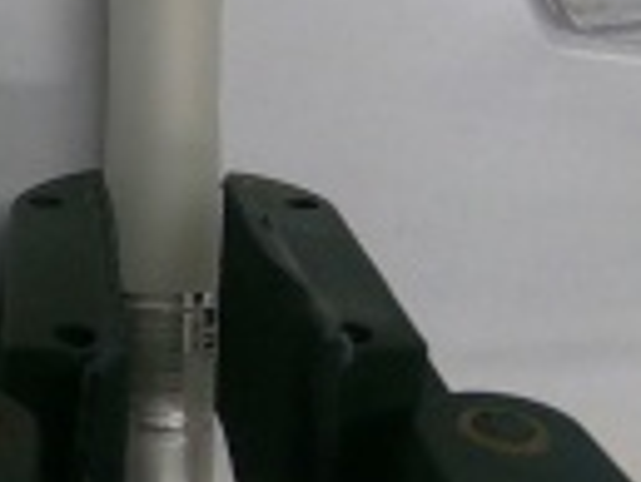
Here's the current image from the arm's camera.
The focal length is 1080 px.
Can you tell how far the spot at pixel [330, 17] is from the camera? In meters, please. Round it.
Approx. 0.13 meters.

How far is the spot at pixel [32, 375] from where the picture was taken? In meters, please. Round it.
Approx. 0.07 meters.

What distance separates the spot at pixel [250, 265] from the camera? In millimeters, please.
Approx. 92 millimeters.

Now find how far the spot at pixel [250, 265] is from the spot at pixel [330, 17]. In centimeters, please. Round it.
Approx. 4 centimeters.

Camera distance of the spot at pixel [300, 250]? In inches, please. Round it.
Approx. 4 inches.

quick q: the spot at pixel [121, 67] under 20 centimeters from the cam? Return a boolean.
True

